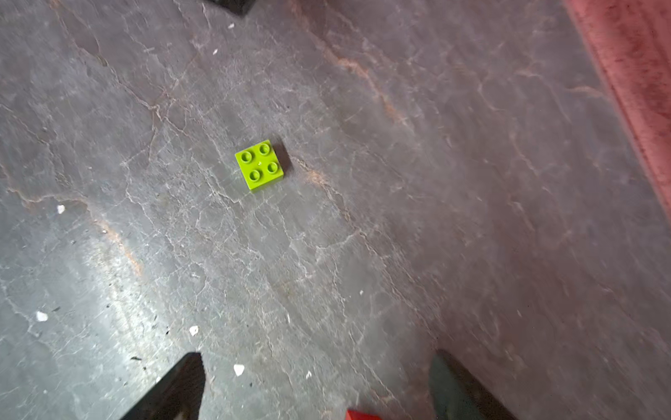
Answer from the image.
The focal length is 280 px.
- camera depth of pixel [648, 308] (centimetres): 32.6
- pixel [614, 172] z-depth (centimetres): 33.7
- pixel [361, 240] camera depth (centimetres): 26.7
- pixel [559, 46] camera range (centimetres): 34.1
